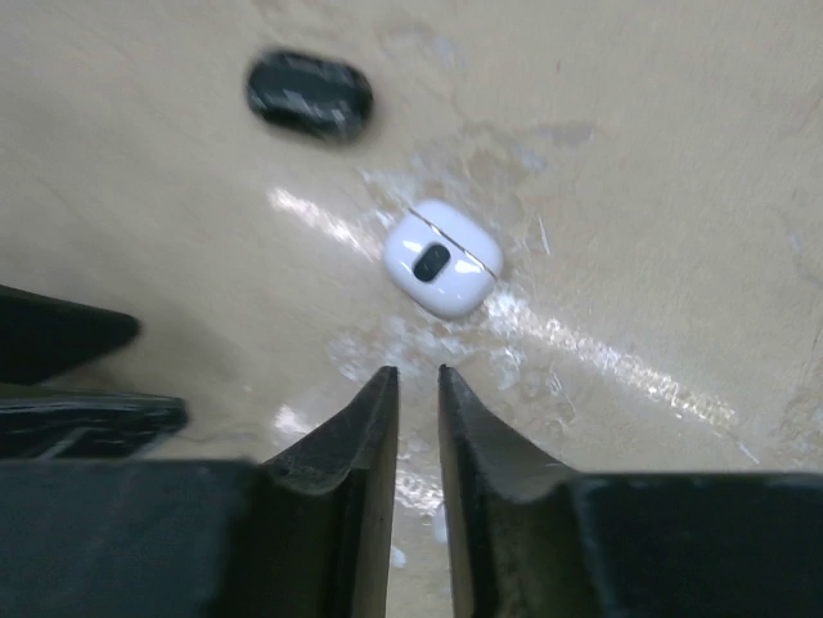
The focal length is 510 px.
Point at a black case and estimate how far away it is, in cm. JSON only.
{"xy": [310, 94], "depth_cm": 24.1}
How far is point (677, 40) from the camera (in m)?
0.248
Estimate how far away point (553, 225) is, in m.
0.246
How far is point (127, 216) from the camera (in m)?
0.273
